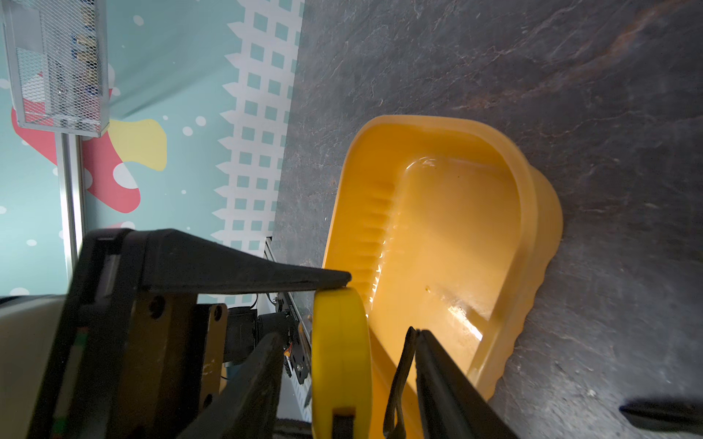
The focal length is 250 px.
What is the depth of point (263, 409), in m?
0.088
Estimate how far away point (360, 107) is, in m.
0.334
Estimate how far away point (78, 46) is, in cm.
36.0
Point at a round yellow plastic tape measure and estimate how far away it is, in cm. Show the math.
Location: (340, 341)
Edge pixels: (311, 363), (371, 362)
Apparent size = √((371 - 311)² + (363 - 362)²) = 60 px
Real size ≈ 2.1 cm
Depth = focal length · real size / apparent size = 250 · 2.1 / 60 = 8.8 cm
